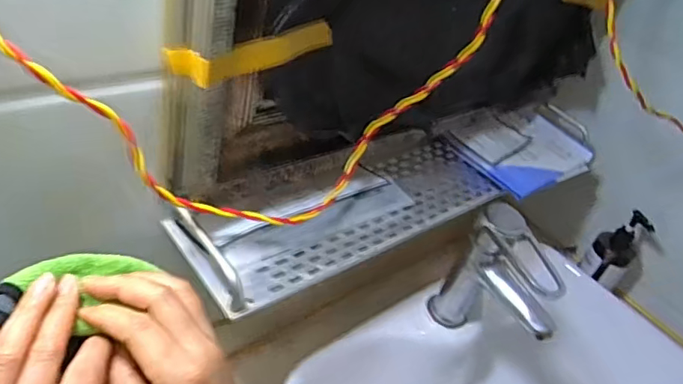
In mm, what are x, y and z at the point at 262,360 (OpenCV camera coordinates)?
(-101, 216, 696)

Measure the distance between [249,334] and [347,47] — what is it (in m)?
0.395

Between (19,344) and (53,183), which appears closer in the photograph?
(19,344)

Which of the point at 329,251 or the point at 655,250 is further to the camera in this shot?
the point at 655,250

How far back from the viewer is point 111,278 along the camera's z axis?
0.313 metres

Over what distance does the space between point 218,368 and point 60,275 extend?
0.108m

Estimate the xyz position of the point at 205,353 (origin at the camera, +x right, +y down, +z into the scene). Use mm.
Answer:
(-76, 90, 303)

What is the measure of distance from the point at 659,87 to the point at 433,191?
77.9 cm

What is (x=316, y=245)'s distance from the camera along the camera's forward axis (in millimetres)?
507

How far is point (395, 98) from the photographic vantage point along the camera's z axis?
52.1 centimetres

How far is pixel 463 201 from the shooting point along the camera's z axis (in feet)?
2.014

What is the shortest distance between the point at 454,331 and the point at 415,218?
0.154 meters

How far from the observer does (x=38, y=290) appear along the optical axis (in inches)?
11.62

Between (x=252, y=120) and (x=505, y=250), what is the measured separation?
0.268 m

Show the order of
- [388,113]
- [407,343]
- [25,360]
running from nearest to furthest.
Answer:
[25,360], [388,113], [407,343]

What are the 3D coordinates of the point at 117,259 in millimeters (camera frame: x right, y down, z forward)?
(-140, 42, 340)

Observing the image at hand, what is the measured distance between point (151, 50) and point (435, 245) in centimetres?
57.2

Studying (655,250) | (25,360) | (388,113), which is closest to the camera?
(25,360)

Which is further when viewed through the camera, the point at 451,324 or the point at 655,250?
the point at 655,250

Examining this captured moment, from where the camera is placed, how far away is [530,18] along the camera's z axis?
66.2 centimetres

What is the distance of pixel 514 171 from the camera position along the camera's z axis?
2.177ft

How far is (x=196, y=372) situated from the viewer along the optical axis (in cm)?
29.2

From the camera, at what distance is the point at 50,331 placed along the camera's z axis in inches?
11.38
